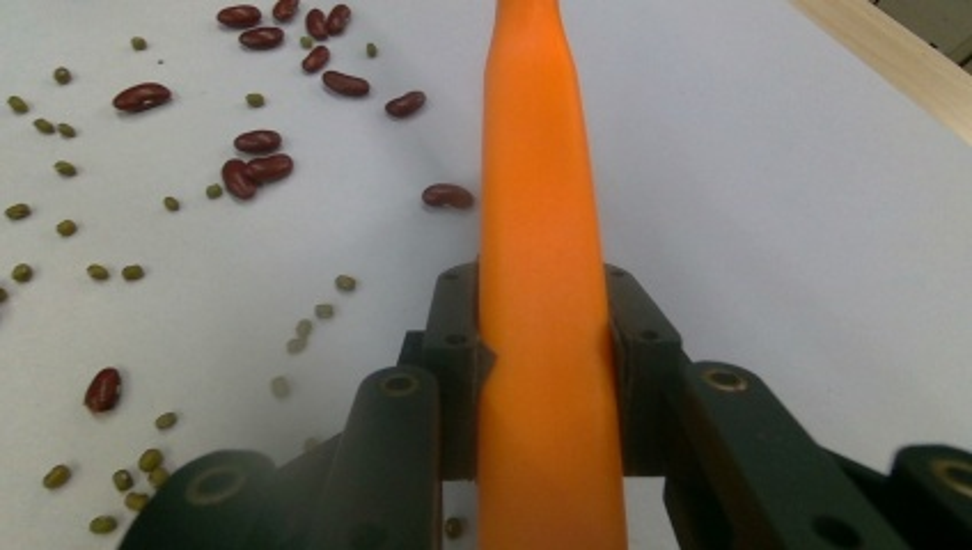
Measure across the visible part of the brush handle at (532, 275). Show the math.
True span: about 2.1 cm
Endpoints: (480, 277), (603, 273)
Span in the image = sqrt((603 - 480)^2 + (277 - 273)^2) = 123 px
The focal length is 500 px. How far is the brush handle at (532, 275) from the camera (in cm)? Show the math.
Depth = focal length * true span / span in the image = 500 * 2.1 / 123 = 8.5 cm
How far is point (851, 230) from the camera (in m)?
0.193
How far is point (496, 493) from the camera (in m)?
0.072
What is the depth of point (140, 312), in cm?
13.8
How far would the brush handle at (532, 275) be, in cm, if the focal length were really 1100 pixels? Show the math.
Depth = focal length * true span / span in the image = 1100 * 2.1 / 123 = 18.8 cm
